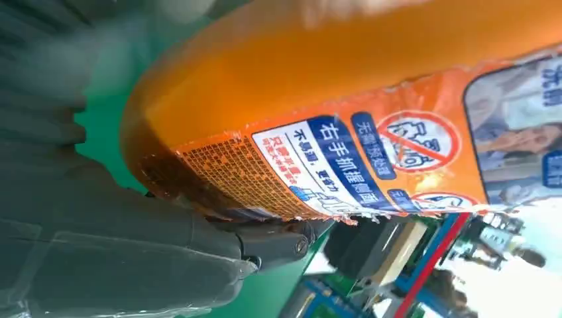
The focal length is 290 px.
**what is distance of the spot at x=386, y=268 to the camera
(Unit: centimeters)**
Around 79.4cm.

